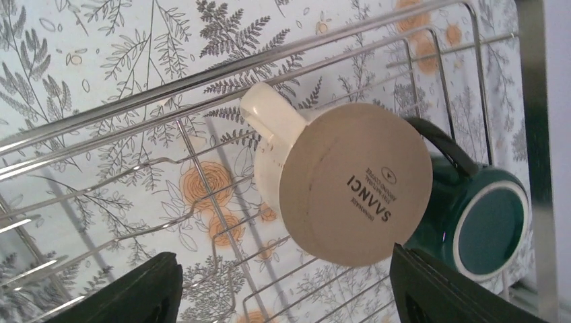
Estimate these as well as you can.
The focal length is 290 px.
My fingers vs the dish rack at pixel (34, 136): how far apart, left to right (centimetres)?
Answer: Left: 16.7 centimetres.
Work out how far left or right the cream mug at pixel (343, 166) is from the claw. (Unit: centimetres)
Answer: Right: 2.5 centimetres.
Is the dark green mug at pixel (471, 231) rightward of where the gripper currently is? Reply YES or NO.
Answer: YES.
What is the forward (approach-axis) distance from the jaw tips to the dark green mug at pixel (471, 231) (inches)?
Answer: Roughly 3.0 inches.
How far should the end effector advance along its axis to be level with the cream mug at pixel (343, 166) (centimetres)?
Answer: Roughly 5.8 centimetres.
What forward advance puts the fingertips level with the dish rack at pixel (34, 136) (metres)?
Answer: Roughly 0.098 metres.
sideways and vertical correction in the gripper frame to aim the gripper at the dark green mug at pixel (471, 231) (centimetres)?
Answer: Right: 11.1 centimetres, then down: 4.4 centimetres.
